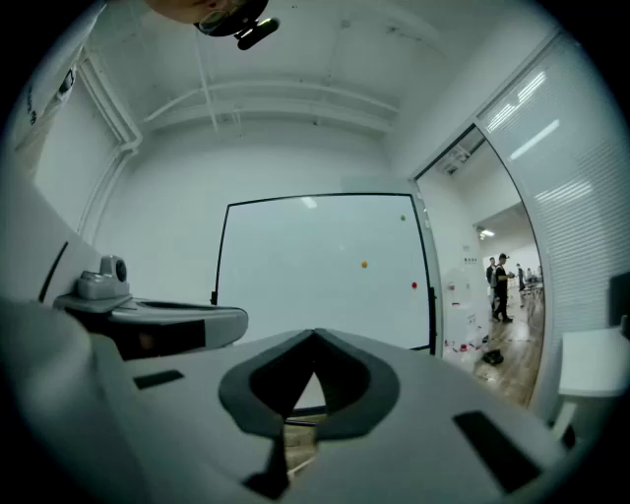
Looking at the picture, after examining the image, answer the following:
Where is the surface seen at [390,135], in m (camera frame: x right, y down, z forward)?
(1.111, -1.758, 1.753)

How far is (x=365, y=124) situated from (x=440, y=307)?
262.7 cm

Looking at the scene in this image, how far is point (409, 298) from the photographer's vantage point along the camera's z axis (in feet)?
2.195

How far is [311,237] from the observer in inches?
31.19

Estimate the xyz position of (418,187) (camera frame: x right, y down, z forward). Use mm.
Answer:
(1338, -846, 1624)

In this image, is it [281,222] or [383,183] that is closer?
[281,222]

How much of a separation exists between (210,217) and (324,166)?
1.396m

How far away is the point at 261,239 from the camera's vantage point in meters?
0.812

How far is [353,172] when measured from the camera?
1.710 metres

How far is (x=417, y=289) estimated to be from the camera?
67.6 centimetres

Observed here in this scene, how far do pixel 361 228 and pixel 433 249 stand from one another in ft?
4.466

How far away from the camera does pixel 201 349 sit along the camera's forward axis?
9.9 cm

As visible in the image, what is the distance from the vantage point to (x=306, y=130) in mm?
1761

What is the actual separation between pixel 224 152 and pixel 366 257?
202.8 cm

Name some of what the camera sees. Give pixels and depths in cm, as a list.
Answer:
- green magnet [403,218]: 78.3 cm
- orange magnet [364,265]: 73.3 cm
- red magnet [413,285]: 68.3 cm

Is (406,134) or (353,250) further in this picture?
(406,134)

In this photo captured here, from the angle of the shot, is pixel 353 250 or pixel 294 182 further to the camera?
pixel 294 182

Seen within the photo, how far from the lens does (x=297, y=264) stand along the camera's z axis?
76.0 cm
